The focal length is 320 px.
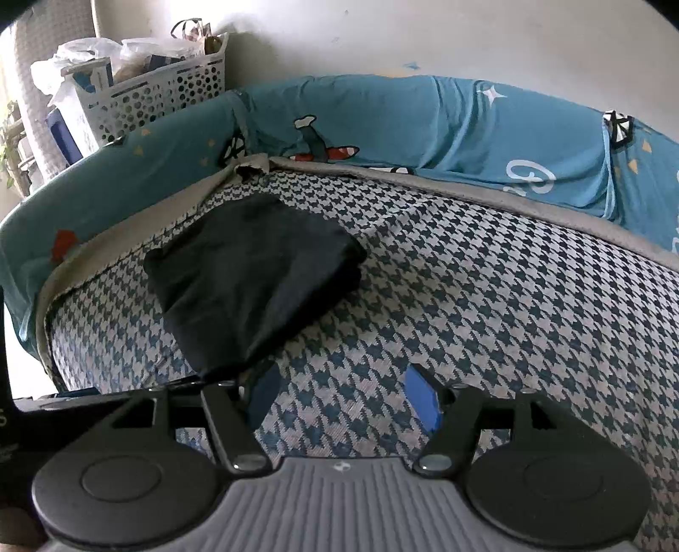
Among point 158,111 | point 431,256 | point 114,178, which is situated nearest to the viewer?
point 431,256

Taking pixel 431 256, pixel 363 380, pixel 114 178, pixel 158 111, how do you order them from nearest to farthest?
pixel 363 380
pixel 431 256
pixel 114 178
pixel 158 111

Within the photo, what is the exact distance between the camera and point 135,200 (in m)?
0.45

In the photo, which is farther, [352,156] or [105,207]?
[352,156]

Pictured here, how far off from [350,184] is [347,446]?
1.325 feet

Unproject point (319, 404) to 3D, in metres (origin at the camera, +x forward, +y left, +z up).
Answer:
(0.233, 0.016, -0.084)

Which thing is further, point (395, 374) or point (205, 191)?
point (205, 191)

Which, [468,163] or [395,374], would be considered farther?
[468,163]

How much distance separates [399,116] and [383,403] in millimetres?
437

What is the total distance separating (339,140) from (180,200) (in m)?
0.30

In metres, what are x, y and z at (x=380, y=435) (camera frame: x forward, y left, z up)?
(0.210, -0.028, -0.100)

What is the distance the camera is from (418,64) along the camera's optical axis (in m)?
0.45

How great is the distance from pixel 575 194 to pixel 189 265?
526mm

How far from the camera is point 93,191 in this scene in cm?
37.4

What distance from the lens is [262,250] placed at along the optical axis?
0.33m

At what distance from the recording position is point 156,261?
1.093 feet

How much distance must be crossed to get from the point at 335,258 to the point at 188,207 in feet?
1.10

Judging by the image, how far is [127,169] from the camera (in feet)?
1.36

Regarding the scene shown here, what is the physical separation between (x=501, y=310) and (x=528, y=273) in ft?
0.23

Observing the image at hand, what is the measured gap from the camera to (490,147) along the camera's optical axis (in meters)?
0.40

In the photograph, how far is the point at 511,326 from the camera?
0.26 meters

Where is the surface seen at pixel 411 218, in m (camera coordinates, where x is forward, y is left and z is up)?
(0.394, -0.091, 0.098)

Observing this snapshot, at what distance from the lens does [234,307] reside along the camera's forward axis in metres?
0.29
